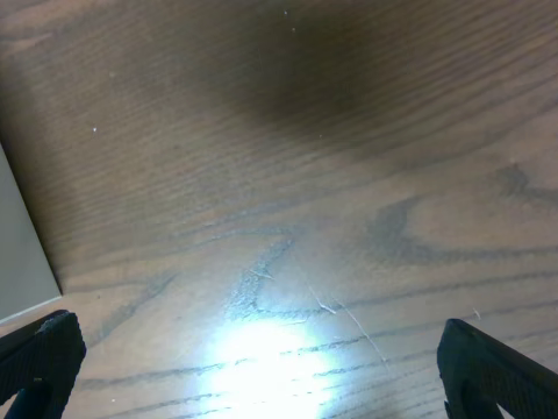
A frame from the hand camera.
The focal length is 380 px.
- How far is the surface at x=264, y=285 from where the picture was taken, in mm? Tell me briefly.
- The estimated depth of the surface at x=264, y=285 from the camera is 237 mm.
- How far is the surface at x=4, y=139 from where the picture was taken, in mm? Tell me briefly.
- The estimated depth of the surface at x=4, y=139 from the camera is 249 mm.
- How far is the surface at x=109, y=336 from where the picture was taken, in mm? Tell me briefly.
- The estimated depth of the surface at x=109, y=336 from the camera is 248 mm.
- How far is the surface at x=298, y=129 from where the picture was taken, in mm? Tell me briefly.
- The estimated depth of the surface at x=298, y=129 from the camera is 230 mm.
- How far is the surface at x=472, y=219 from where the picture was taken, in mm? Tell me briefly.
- The estimated depth of the surface at x=472, y=219 from the camera is 223 mm.
